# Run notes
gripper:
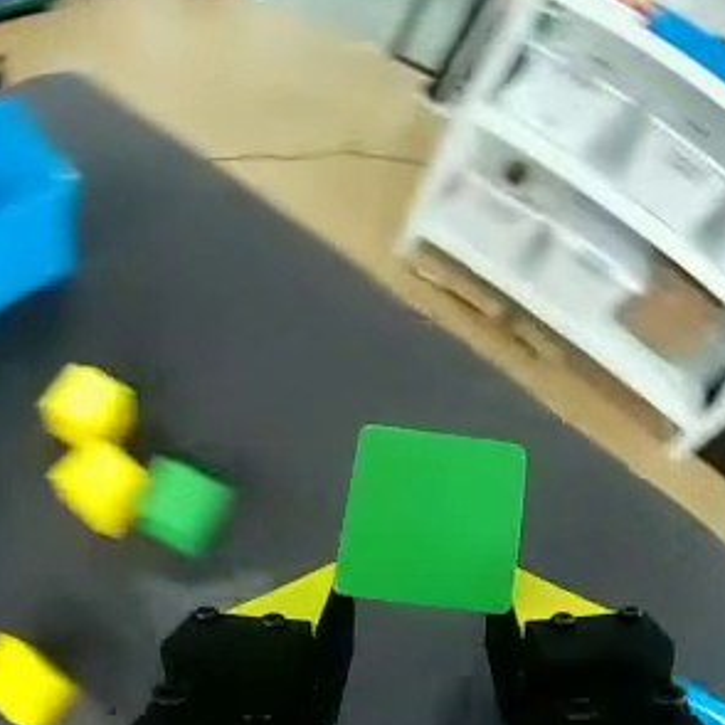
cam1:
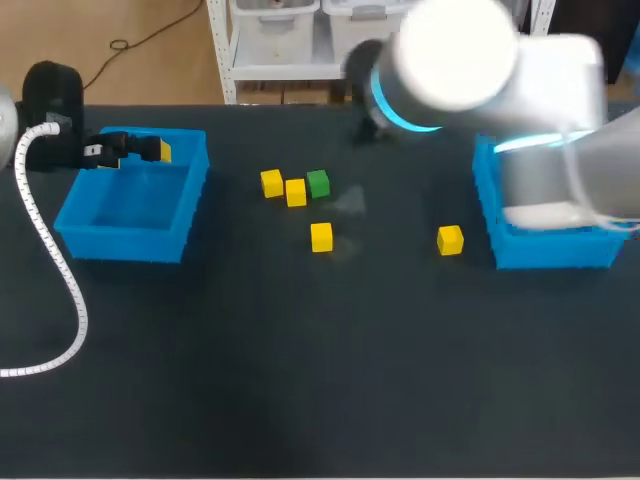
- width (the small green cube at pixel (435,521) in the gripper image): 30 millimeters
